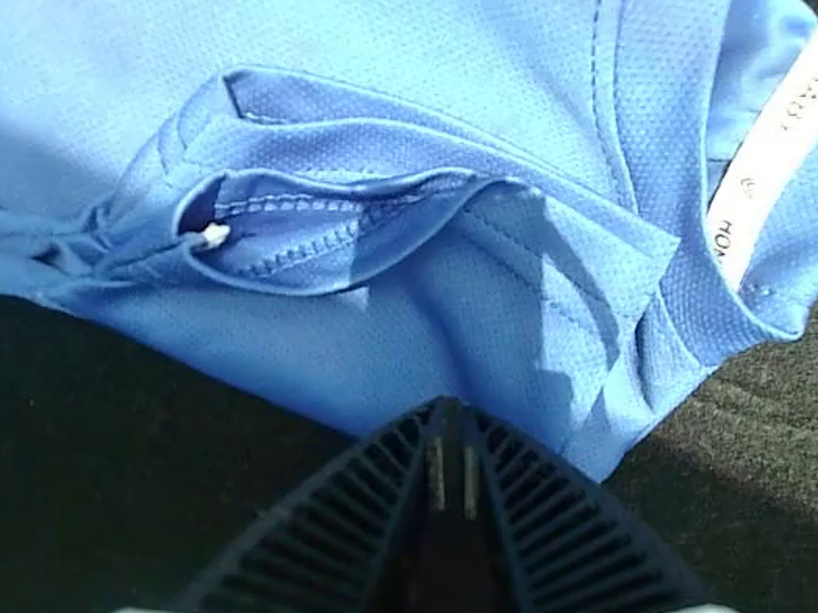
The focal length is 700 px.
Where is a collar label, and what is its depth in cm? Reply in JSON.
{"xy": [776, 138], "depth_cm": 14.1}
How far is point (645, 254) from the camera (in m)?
0.143
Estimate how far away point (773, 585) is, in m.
0.215
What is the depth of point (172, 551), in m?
0.216
